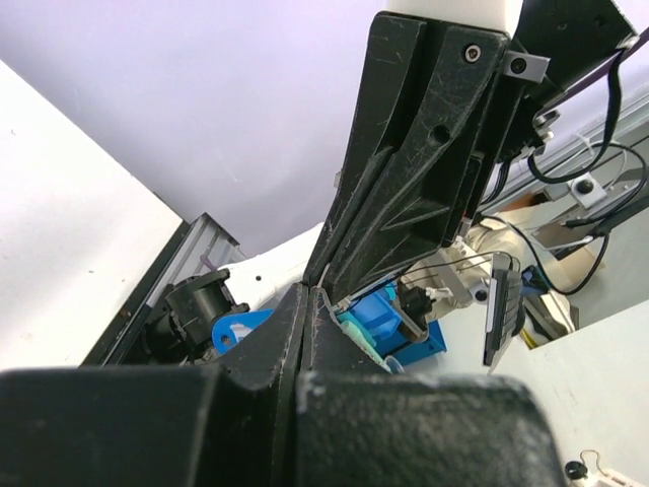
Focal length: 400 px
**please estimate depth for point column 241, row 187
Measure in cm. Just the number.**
72.4

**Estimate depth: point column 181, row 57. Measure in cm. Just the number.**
61.0

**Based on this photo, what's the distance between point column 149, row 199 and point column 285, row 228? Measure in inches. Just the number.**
9.7

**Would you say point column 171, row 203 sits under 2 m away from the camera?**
yes

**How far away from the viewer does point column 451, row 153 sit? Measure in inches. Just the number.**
7.0

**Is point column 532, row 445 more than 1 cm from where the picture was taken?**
yes

